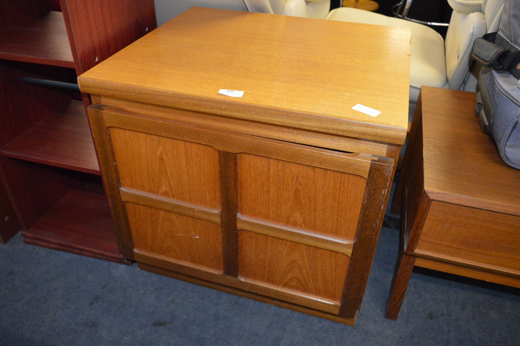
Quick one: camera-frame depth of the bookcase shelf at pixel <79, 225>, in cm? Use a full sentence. The distance from the camera to the bookcase shelf at pixel <79, 225> is 144.1cm.
